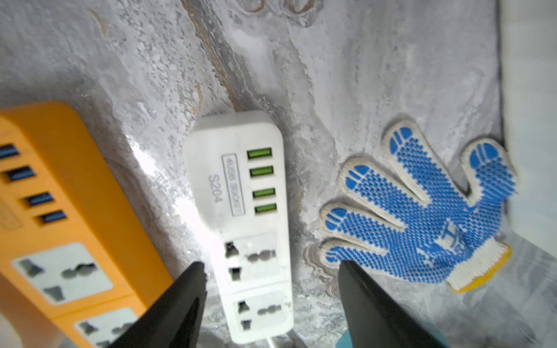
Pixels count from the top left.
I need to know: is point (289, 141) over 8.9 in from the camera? no
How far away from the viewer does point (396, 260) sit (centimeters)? 18.7 cm
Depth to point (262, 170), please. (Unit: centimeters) 10.2 cm
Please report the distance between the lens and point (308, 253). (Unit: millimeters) 170 mm
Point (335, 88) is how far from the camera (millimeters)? 124 mm
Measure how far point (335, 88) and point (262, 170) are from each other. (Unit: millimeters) 70 mm
